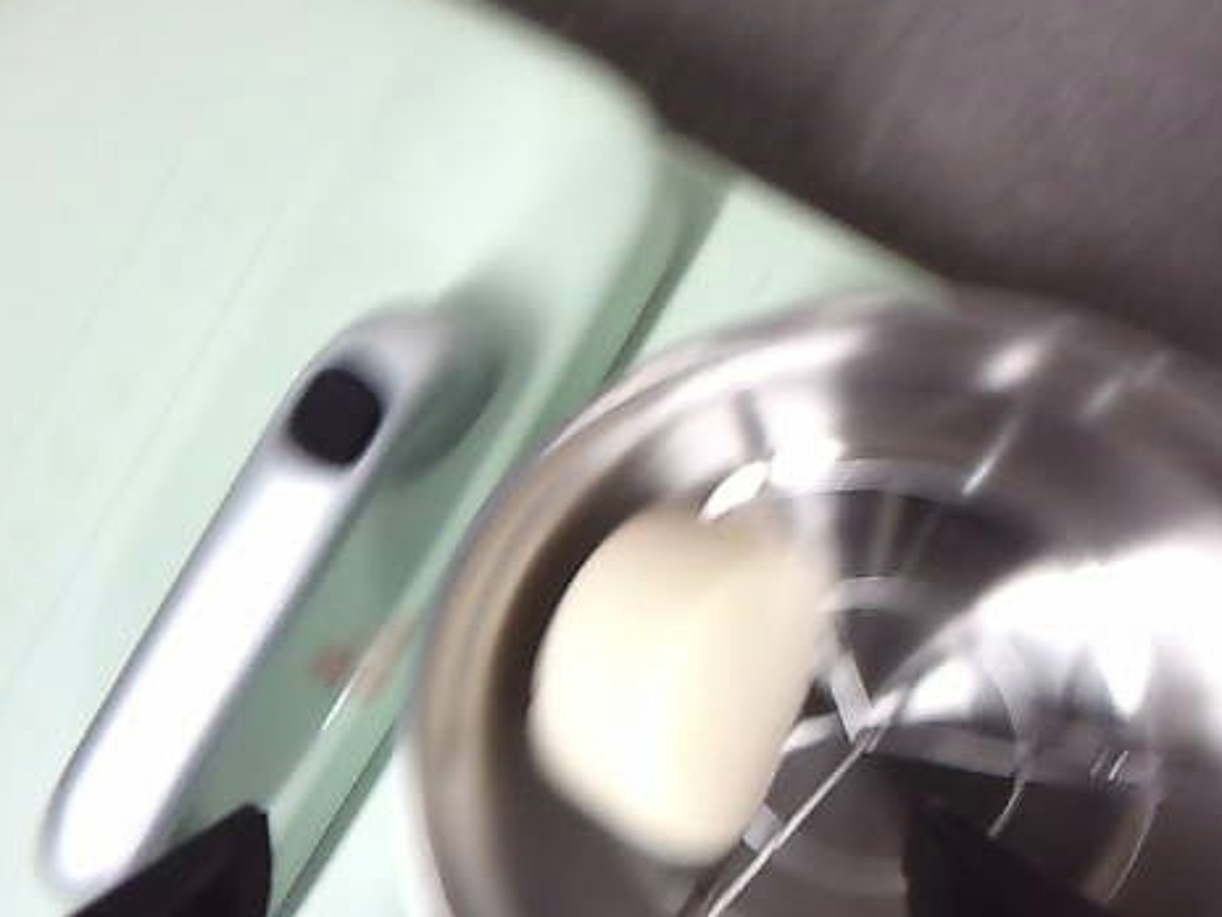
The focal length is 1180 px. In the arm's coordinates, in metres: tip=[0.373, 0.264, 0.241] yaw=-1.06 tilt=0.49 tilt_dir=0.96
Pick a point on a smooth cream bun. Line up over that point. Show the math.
Smooth cream bun: pixel (672, 681)
Where the gripper would land: (695, 761)
Error right in the image ≈ -0.003 m
Error up in the image ≈ 0.014 m
Image right, in the arm's axes = (cos(yaw), sin(yaw)) = (cos(-1.06), sin(-1.06)) = (0.489, -0.872)
Image up, in the arm's axes = (-sin(yaw), cos(yaw)) = (0.872, 0.489)
Move = error right × image right + error up × image up = -0.003 × (0.489, -0.872) + 0.014 × (0.872, 0.489) = (0.011, 0.009) m
Goal = tip + move = (0.373, 0.264) + (0.011, 0.009) = (0.384, 0.273) m
Length of the move = √(0.011² + 0.009²) = 0.014 m
Lined up before moving (within 0.02 m)? 0.014 < 0.02, so yes
